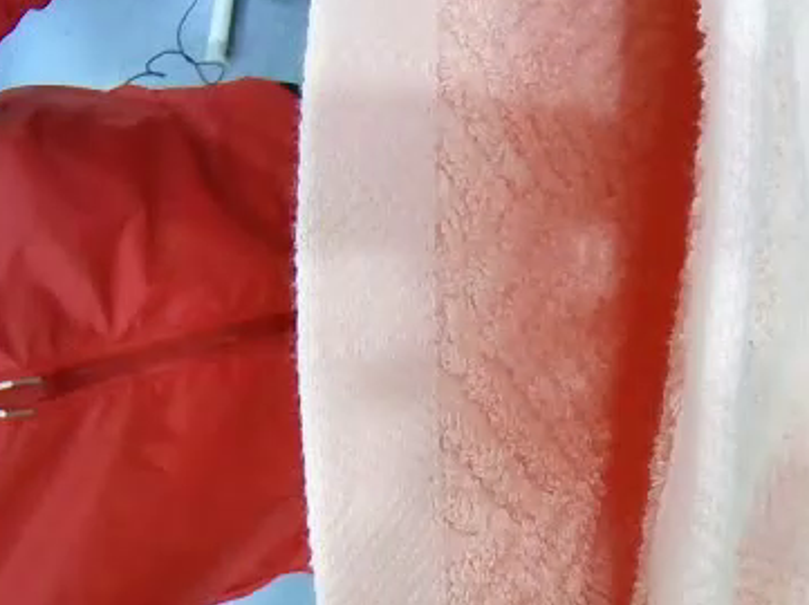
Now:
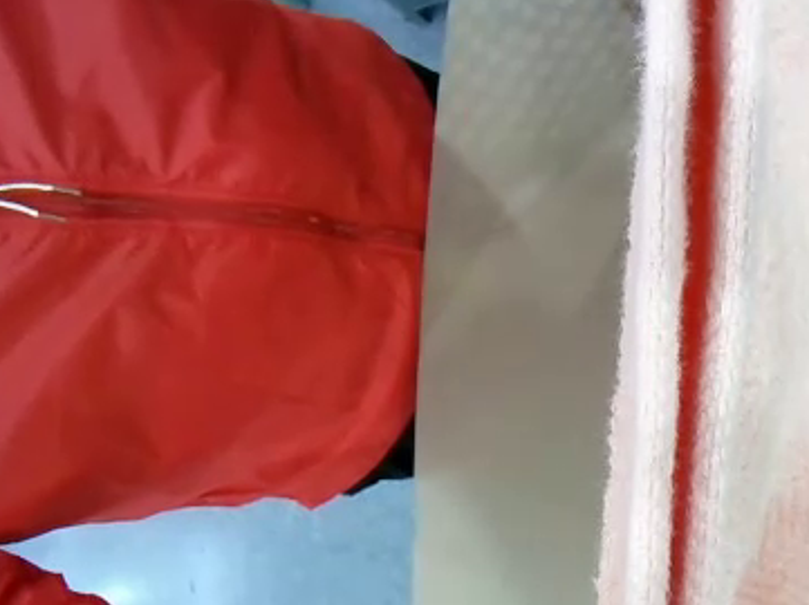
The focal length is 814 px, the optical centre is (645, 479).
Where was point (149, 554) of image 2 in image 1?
hidden
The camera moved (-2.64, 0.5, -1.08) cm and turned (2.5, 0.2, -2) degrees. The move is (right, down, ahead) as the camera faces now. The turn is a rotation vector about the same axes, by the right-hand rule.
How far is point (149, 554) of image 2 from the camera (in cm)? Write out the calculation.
Match in image 1: hidden, so can't triangulate
Estimated depth ≈ 199.4 cm
